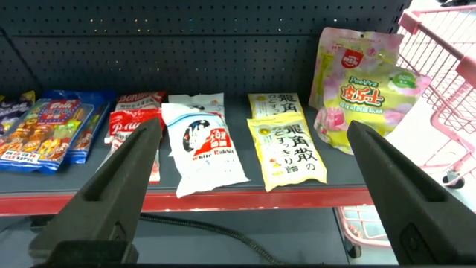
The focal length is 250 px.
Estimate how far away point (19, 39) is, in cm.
51.6
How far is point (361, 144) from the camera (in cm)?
11.8
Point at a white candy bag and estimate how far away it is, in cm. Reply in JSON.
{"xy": [204, 145], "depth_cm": 45.8}
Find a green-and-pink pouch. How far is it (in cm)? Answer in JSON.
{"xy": [365, 97], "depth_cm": 43.9}
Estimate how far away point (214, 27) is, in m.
0.500
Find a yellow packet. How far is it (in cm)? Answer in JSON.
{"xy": [286, 149], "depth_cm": 48.4}
